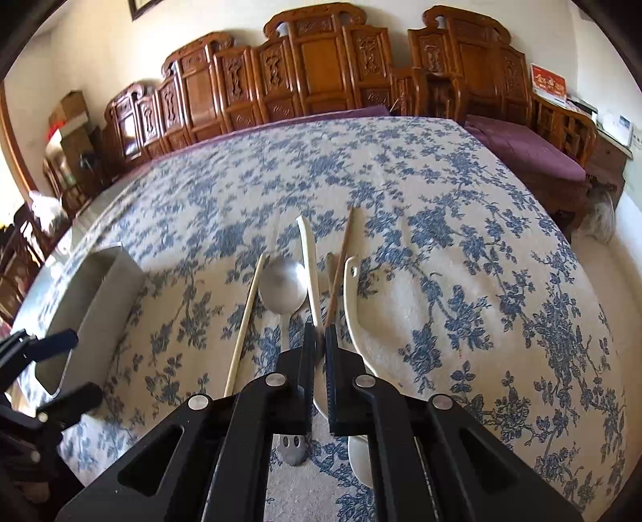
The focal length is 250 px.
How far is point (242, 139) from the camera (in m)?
0.587
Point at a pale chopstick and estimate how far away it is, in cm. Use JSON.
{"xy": [264, 256], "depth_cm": 24.9}
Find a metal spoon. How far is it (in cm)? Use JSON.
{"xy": [281, 287], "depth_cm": 20.5}
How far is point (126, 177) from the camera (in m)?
1.225
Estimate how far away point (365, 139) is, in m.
0.428
